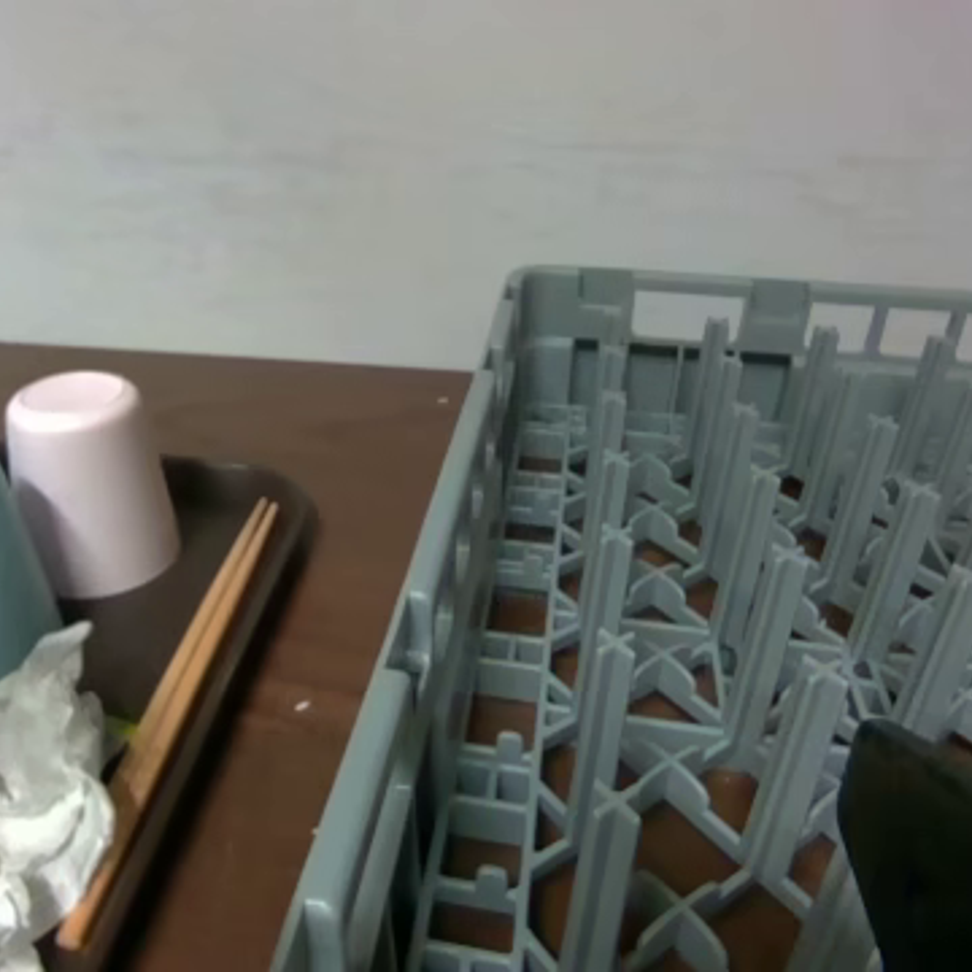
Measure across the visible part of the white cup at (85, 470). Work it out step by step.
True span ≈ 9.8 cm
Endpoints: (59, 376), (120, 592)
Span in the image = √((120 − 59)² + (592 − 376)²) = 224 px
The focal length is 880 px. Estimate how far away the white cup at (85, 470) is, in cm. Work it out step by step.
Distance = focal length × true span ÷ span in the image = 880 × 9.8 ÷ 224 = 38.5 cm
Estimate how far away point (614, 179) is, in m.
0.546
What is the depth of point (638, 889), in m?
0.257
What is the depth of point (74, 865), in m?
0.256
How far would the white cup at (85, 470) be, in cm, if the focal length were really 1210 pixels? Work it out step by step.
Distance = focal length × true span ÷ span in the image = 1210 × 9.8 ÷ 224 = 52.9 cm
